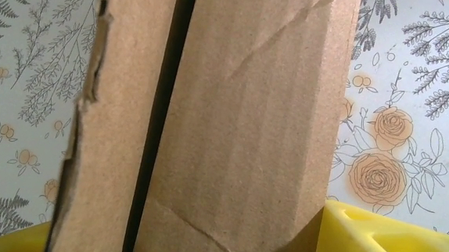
**from the fingertips, is the large tan-brown corrugated cardboard box near (231, 221) under 3.3cm away
Answer in JSON.**
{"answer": true}

